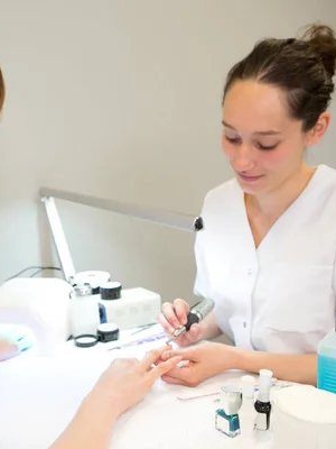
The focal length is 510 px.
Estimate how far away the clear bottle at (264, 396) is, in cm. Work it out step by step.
Edge pixels: (264, 369), (261, 430)
Real size ~ 9.9 cm
Apparent size = sqrt((264 - 261)**2 + (430 - 369)**2) = 61 px
Depth = focal length * real size / apparent size = 510 * 9.9 / 61 = 82.8 cm
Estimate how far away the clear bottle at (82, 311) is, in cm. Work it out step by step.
Edge pixels: (81, 284), (85, 335)
Real size ~ 13.3 cm
Apparent size = sqrt((85 - 81)**2 + (335 - 284)**2) = 51 px
Depth = focal length * real size / apparent size = 510 * 13.3 / 51 = 133.0 cm
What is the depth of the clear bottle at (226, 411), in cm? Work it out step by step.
Edge pixels: (232, 386), (228, 436)
Real size ~ 8.3 cm
Apparent size = sqrt((232 - 228)**2 + (436 - 386)**2) = 50 px
Depth = focal length * real size / apparent size = 510 * 8.3 / 50 = 84.7 cm
